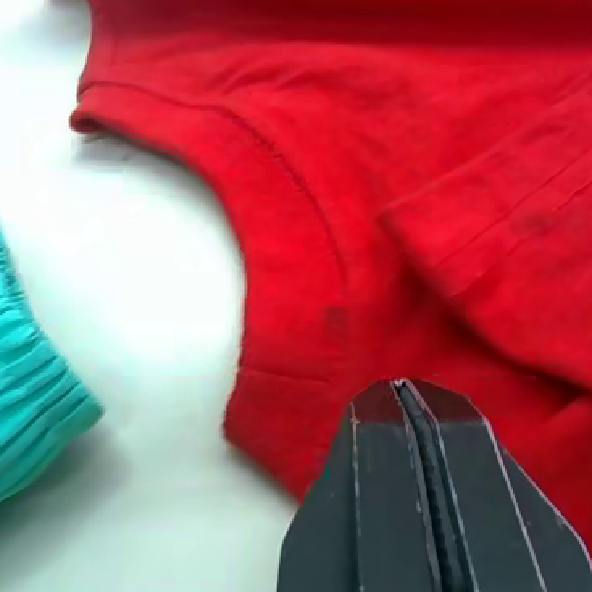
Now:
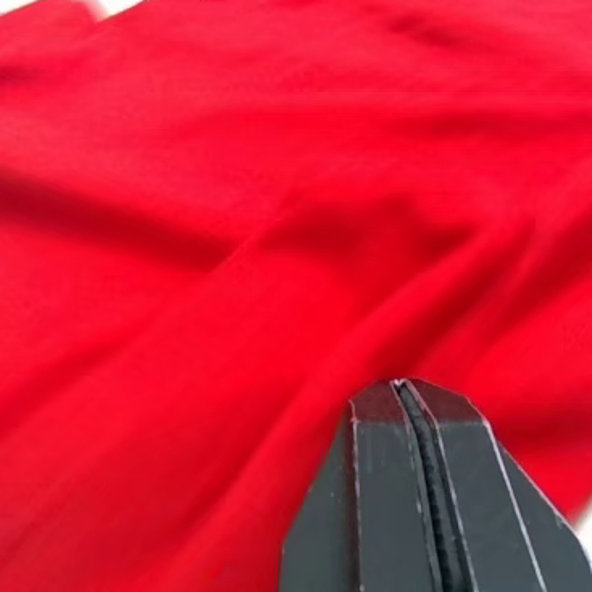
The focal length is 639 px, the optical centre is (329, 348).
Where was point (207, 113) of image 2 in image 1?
out of view
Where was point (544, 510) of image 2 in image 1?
on the gripper
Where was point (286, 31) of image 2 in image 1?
out of view
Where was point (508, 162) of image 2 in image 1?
out of view
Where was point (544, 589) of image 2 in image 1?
on the gripper
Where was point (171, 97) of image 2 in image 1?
out of view
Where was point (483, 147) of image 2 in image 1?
out of view
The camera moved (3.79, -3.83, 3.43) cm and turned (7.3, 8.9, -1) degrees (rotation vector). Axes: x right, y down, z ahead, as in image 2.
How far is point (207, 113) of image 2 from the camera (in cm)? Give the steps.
Same point in image 1: out of view, so can't triangulate
Depth by eye ≈ 16.1 cm
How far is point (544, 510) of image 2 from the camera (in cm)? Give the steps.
Same point in image 1: it moves with the camera, so can't triangulate
Depth by eye ≈ 6.5 cm
